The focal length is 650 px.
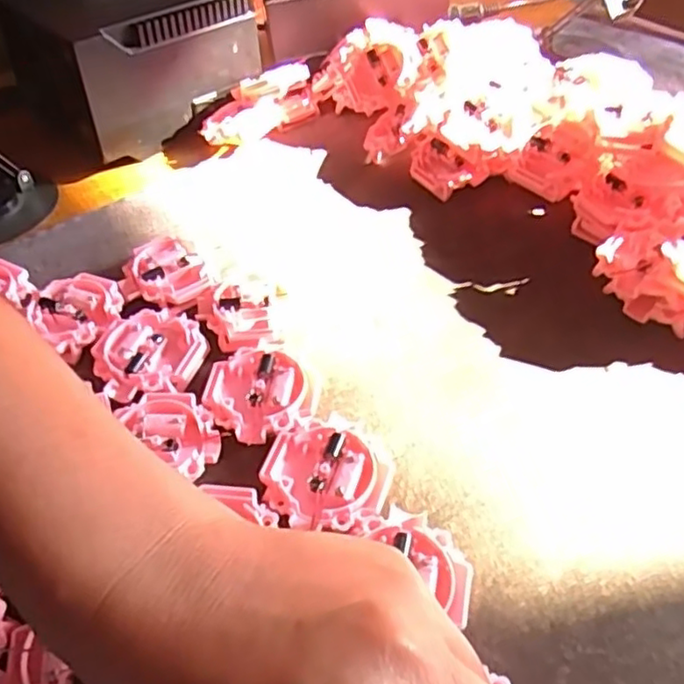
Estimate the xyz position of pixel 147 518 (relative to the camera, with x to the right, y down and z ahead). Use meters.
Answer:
(-0.056, 0.051, 0.187)

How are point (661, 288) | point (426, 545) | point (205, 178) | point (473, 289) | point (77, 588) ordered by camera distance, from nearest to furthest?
point (77, 588) < point (426, 545) < point (661, 288) < point (473, 289) < point (205, 178)

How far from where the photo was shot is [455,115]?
413 mm

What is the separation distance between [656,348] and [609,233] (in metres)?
0.071

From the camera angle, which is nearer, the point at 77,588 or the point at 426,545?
the point at 77,588

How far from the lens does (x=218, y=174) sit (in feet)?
1.473

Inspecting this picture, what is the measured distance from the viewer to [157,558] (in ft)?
0.584

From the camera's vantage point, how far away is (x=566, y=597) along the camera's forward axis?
251 millimetres

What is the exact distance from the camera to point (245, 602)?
16.4cm

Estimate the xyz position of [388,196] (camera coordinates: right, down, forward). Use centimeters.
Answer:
(3.0, -9.3, 41.8)

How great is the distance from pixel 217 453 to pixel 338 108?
0.992 feet

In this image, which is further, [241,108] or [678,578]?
[241,108]

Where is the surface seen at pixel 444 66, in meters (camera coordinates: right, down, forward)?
(0.069, -0.185, 0.437)

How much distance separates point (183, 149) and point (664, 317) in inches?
13.13

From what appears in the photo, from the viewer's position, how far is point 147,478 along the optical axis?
0.654 ft

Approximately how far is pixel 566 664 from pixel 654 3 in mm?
1007

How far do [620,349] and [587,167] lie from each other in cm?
11.9

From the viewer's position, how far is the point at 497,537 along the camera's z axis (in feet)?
0.877

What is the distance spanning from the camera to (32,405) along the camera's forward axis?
0.660ft

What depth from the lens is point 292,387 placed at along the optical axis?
0.991 feet

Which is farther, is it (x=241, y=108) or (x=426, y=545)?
(x=241, y=108)

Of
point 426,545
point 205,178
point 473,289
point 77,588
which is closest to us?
point 77,588

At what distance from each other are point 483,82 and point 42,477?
0.363 m
